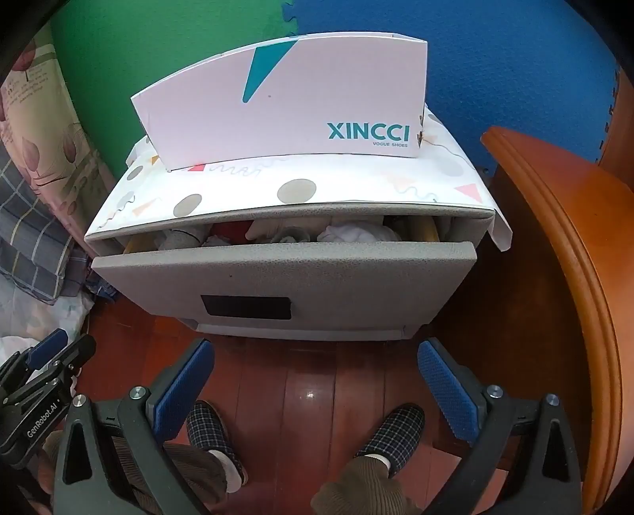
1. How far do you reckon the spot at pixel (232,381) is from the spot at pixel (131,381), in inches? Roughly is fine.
Around 15 inches.
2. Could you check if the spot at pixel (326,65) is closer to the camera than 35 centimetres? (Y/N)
Y.
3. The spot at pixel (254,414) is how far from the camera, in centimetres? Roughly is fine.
Around 48 centimetres.
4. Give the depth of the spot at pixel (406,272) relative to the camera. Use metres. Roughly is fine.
Around 0.19 metres.
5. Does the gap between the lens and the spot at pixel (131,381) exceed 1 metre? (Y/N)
N.
